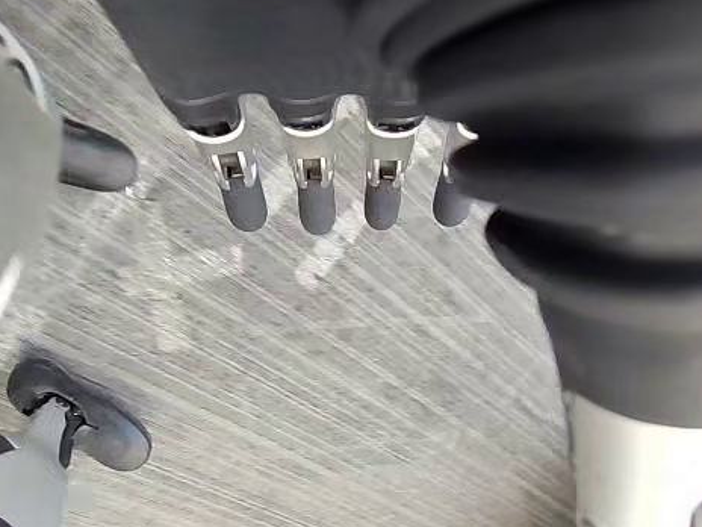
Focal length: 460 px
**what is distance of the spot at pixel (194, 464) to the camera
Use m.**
around 0.714 m

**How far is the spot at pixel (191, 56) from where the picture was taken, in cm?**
around 8.9 cm

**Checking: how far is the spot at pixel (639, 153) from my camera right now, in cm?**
around 5.1 cm

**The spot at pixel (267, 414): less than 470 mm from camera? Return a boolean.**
false

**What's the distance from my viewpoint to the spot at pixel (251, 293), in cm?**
around 65.9 cm

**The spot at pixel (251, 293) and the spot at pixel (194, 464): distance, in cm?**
around 28.4 cm

